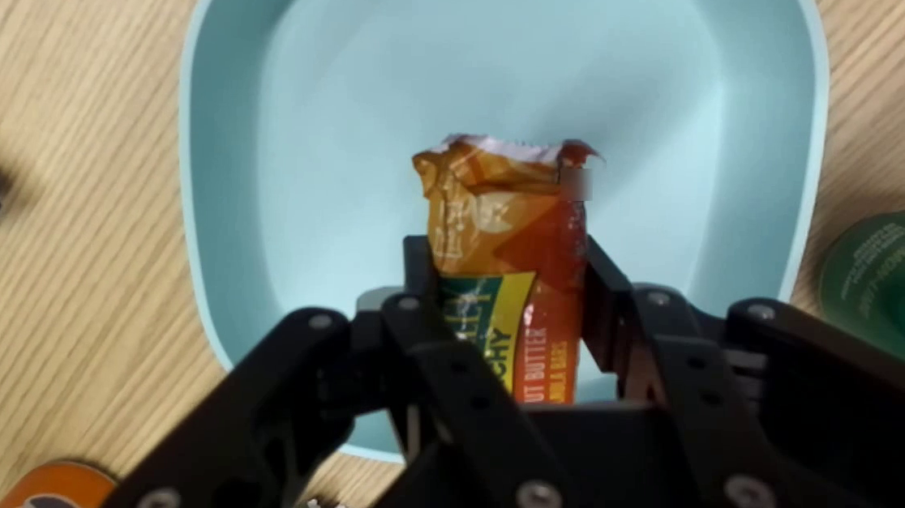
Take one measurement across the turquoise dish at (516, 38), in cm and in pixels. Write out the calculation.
Physical size ≈ 19.3 cm
Edge pixels: (180, 148), (823, 137)
Apparent size = √((823 − 180)² + (148 − 137)²) = 643 px
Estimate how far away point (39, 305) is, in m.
0.24
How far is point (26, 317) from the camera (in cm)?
24.4
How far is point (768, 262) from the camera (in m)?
0.20
